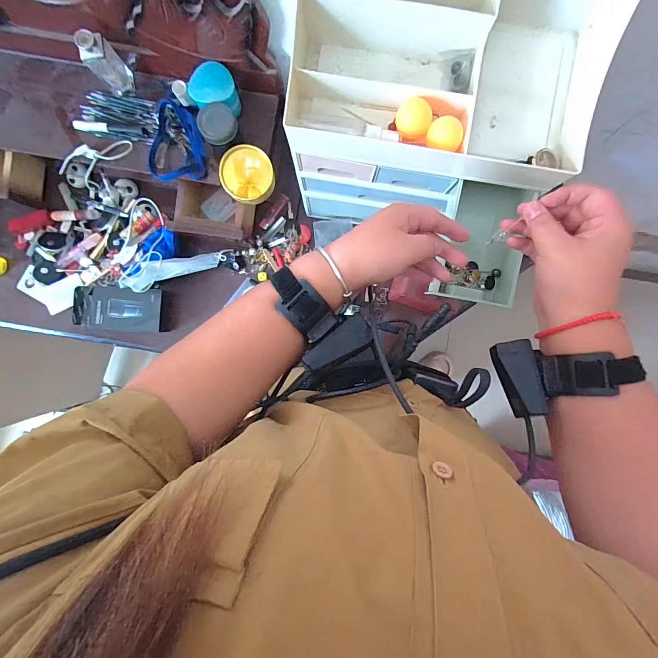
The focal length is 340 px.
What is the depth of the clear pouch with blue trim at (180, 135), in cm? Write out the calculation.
Edges: (171, 99), (171, 182)
True size: about 13.2 cm
Size in the image = 182 - 99 = 83 px
Distance = focal length * true size / size in the image = 340 * 13.2 / 83 = 54.1 cm
